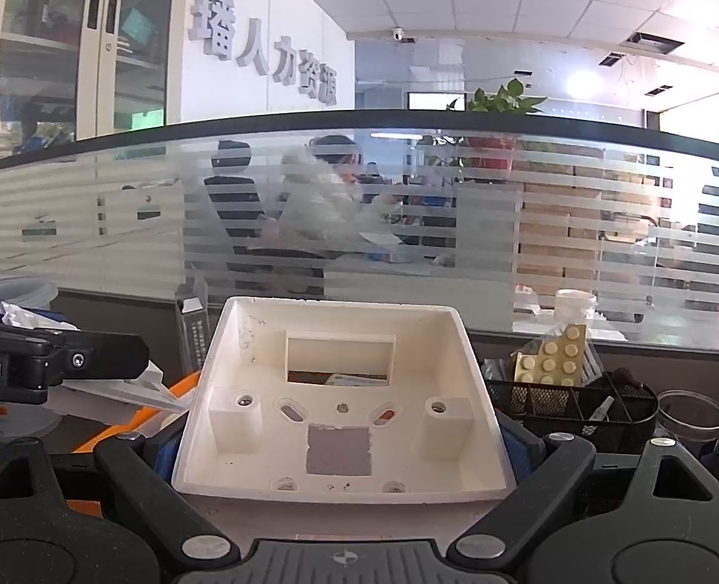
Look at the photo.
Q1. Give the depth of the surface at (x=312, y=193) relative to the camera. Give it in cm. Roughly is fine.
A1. 47 cm

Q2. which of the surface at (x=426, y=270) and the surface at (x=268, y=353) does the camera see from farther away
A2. The surface at (x=426, y=270)

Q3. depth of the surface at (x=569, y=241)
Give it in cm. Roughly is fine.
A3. 42 cm

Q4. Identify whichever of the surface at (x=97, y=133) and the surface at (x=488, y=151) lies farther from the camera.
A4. The surface at (x=97, y=133)

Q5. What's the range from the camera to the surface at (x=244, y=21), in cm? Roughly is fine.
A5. 244 cm

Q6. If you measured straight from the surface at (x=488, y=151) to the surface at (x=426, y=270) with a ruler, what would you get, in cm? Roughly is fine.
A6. 13 cm

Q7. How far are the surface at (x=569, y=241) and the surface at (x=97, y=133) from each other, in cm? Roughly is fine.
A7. 115 cm

